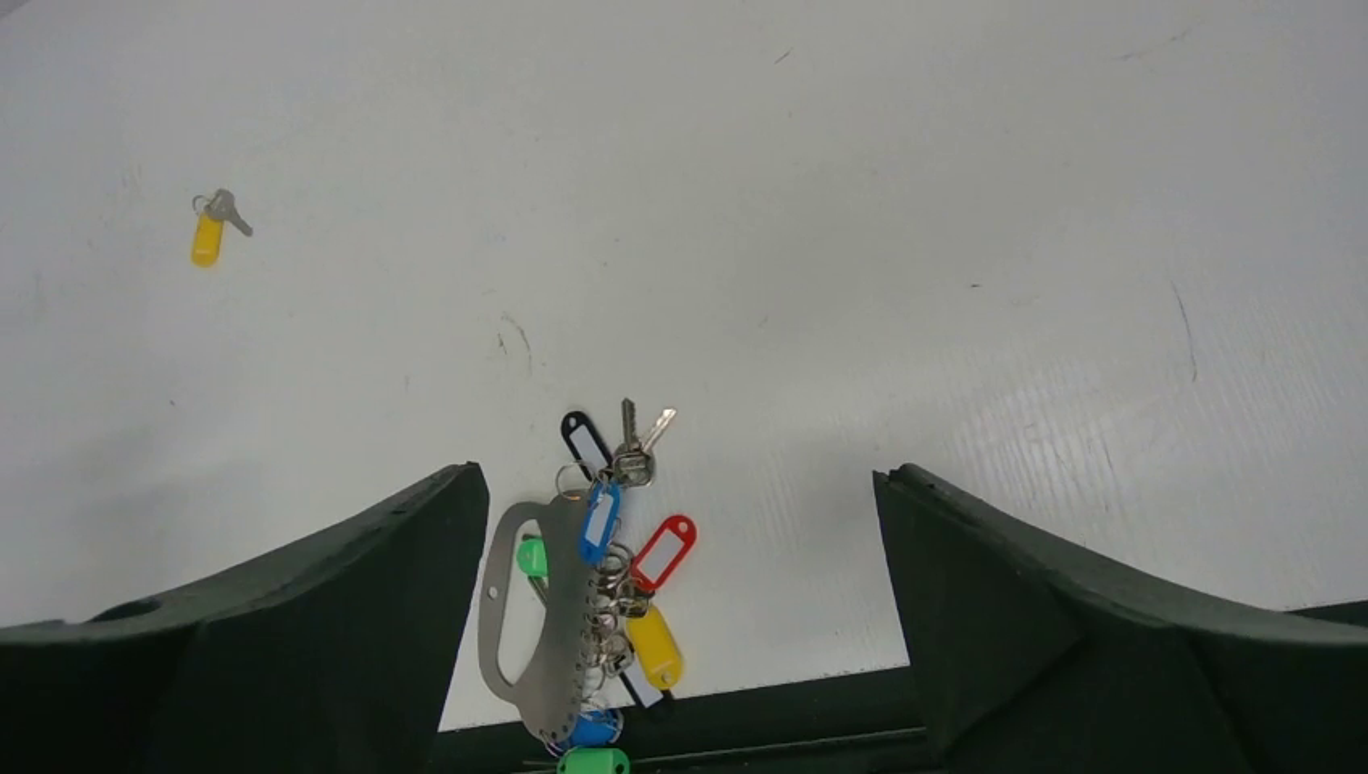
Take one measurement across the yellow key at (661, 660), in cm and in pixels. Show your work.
Physical size ≈ 4.2 cm
Endpoints: (641, 617), (673, 686)
Apparent size = √((673 − 641)² + (686 − 617)²) = 76 px
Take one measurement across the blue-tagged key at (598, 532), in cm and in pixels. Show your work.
Physical size ≈ 5.0 cm
Endpoints: (592, 564), (609, 479)
Apparent size = √((609 − 592)² + (564 − 479)²) = 87 px
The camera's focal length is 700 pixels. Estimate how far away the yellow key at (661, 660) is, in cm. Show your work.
Depth = focal length × physical size / apparent size = 700 × 4.2 / 76 = 38.7 cm
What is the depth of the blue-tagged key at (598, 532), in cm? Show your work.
Depth = focal length × physical size / apparent size = 700 × 5.0 / 87 = 40.2 cm
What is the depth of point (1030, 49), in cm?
36.1
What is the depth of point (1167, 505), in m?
0.33
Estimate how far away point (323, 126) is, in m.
0.52
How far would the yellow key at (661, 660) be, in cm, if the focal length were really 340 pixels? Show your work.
Depth = focal length × physical size / apparent size = 340 × 4.2 / 76 = 18.8 cm
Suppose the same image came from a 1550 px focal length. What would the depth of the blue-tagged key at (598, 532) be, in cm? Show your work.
Depth = focal length × physical size / apparent size = 1550 × 5.0 / 87 = 89.1 cm
